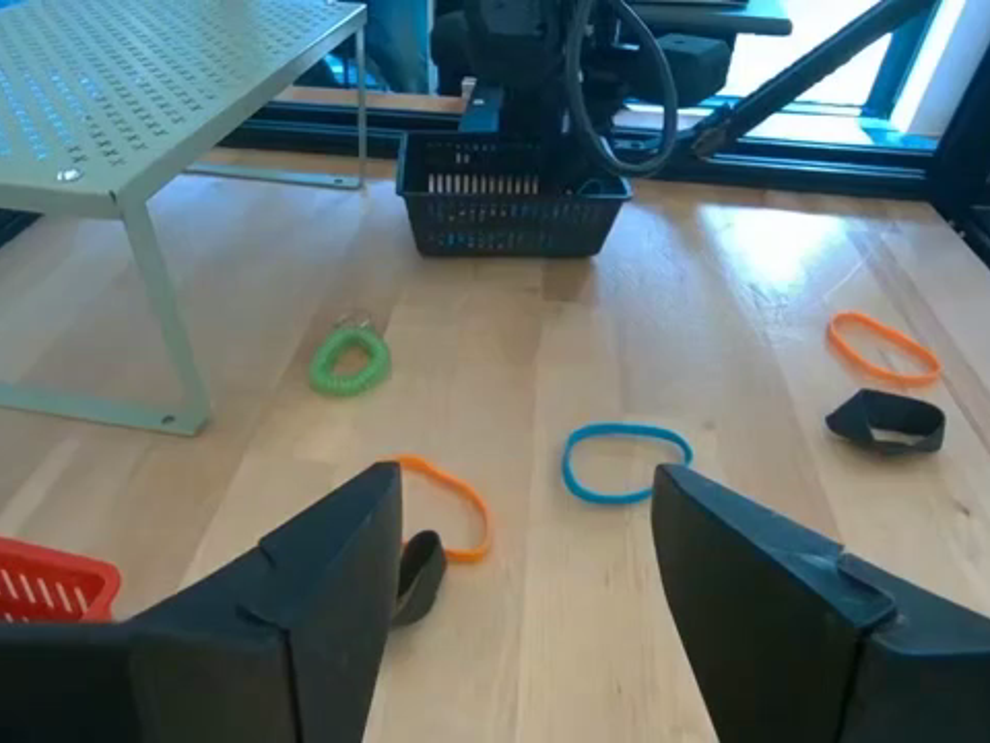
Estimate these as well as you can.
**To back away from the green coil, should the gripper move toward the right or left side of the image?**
right

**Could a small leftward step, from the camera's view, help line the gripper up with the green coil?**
yes

